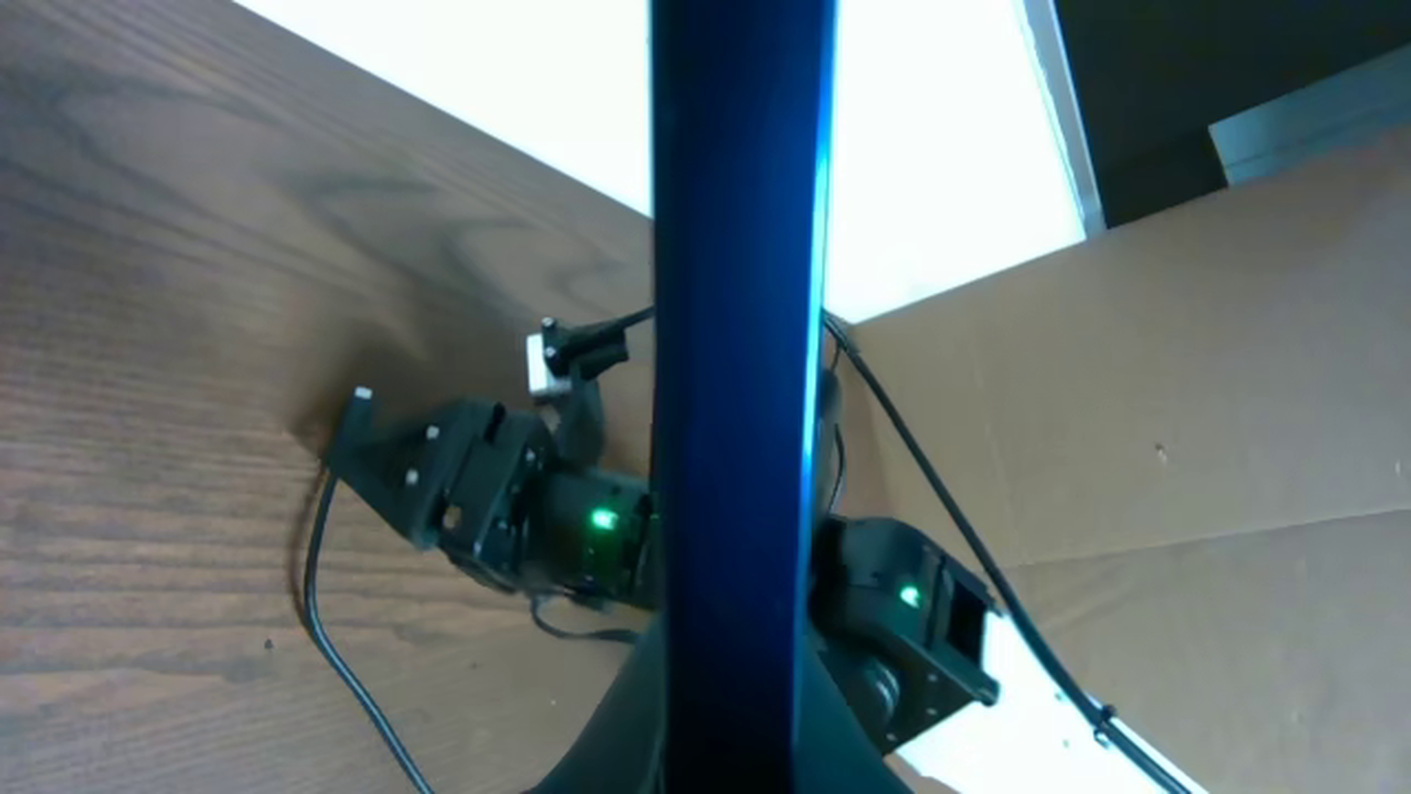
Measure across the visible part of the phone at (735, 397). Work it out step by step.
Real span ≈ 1.2 cm
Opposite edges: (655, 397), (814, 397)
Span in the image = 814 - 655 = 159 px
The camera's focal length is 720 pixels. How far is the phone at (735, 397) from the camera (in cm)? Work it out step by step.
Depth = focal length · real span / span in the image = 720 · 1.2 / 159 = 5.4 cm
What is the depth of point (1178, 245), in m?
0.90
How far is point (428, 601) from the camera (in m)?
0.39
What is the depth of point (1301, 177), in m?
0.82
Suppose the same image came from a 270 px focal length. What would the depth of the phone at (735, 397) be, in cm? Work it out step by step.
Depth = focal length · real span / span in the image = 270 · 1.2 / 159 = 2.0 cm
